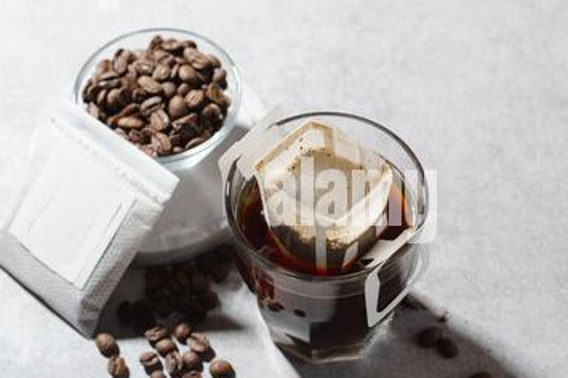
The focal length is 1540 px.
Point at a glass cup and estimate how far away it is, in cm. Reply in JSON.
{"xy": [328, 298], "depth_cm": 63.6}
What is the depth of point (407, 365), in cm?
70.6
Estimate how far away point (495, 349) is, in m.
0.713
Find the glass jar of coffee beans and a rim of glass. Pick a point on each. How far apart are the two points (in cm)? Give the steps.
Glass jar of coffee beans: at (160, 90), depth ≈ 69.2 cm
Rim of glass: at (311, 276), depth ≈ 61.9 cm
Offset in the image plane ≈ 10.7 cm
Depth offset = 69.2 - 61.9 = 7.3 cm
Distance = √(offset in the image plane² + depth offset²) = √(10.7² + 7.3²) = 13.0 cm
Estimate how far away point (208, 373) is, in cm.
69.8
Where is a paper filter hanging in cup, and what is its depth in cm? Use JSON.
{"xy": [320, 194], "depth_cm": 62.4}
